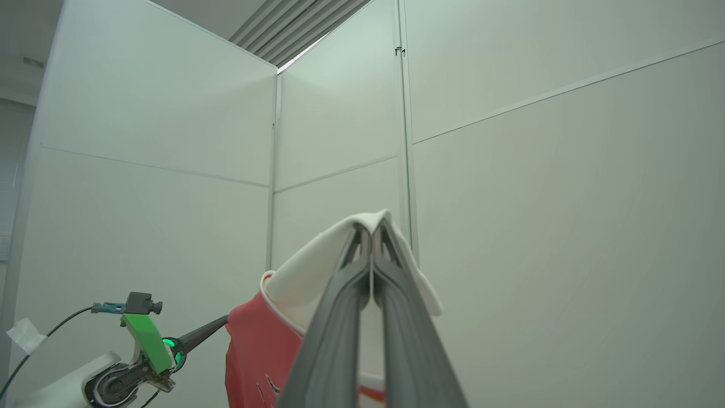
In this image, the depth of the point at (57, 117) is roughly 66.1 cm.
From the point at (51, 167) to the point at (57, 117) it is 12.8 cm.
The point at (51, 167) sits 65.4 cm from the camera.
